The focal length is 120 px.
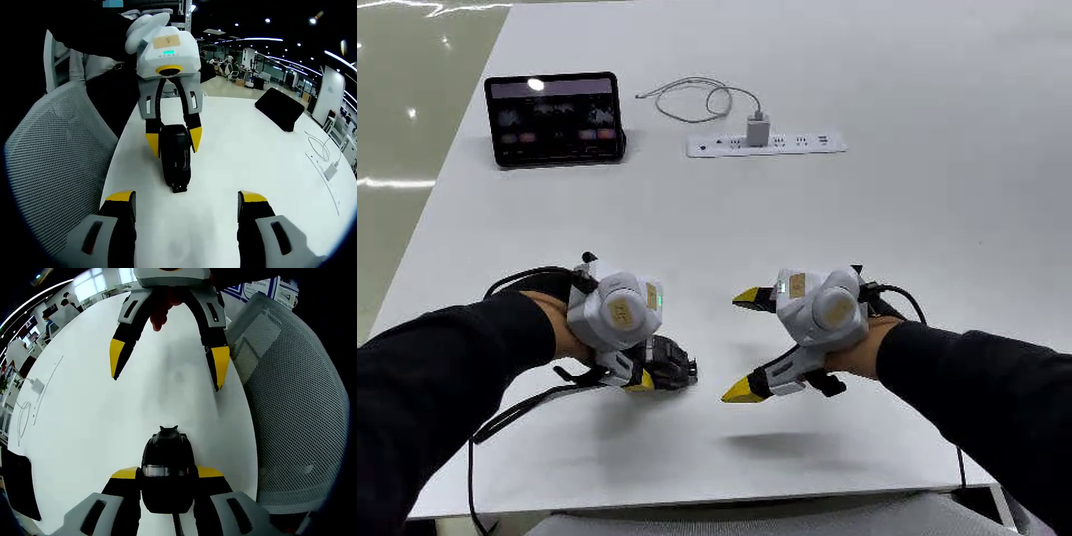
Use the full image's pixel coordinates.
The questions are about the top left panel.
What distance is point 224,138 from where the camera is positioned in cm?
29.8

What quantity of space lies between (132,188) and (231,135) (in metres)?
0.273

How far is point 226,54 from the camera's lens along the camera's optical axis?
4269 mm

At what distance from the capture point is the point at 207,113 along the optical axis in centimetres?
40.7

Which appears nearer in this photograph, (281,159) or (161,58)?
(161,58)

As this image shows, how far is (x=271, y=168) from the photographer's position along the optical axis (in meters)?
0.211

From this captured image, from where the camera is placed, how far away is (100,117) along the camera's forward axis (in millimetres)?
251

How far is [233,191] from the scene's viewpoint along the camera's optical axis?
18.0 cm

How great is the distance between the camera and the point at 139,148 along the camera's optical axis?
0.266 metres

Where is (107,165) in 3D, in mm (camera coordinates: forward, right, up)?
(246, -186, -71)

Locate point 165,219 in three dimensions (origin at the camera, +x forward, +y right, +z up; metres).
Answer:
(0.145, -0.026, -0.124)

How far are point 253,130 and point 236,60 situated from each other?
5.710 m

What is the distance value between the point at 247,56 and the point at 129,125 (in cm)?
601.3

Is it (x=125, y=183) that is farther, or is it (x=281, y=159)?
(x=281, y=159)

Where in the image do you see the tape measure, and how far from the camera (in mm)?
(176, 161), 164 mm

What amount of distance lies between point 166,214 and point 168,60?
0.195m

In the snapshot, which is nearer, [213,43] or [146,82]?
[146,82]

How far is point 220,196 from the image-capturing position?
17.5cm
